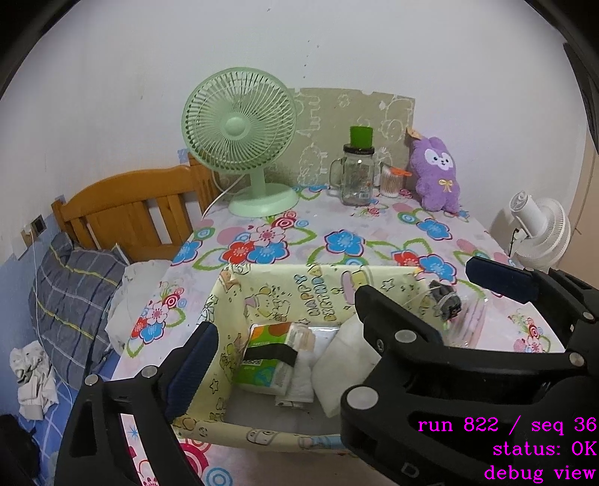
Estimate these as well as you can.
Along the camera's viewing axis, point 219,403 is 16 centimeters out.
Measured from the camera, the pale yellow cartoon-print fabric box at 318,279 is 22 centimeters away.
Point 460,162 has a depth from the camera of 55 centimeters.
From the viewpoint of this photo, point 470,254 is 37 centimeters away.
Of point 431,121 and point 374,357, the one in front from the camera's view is point 374,357.
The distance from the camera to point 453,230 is 44 centimeters.
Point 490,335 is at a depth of 23 centimeters.
